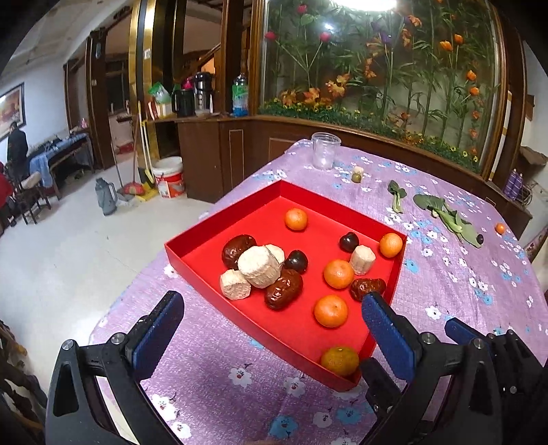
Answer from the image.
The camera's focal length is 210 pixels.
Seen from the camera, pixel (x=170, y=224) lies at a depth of 5 ft.
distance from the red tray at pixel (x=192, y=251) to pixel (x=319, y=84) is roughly 5 ft
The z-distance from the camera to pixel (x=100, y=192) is 5 ft.
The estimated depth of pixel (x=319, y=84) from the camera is 4 ft.
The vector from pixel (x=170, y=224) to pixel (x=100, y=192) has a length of 3 ft.
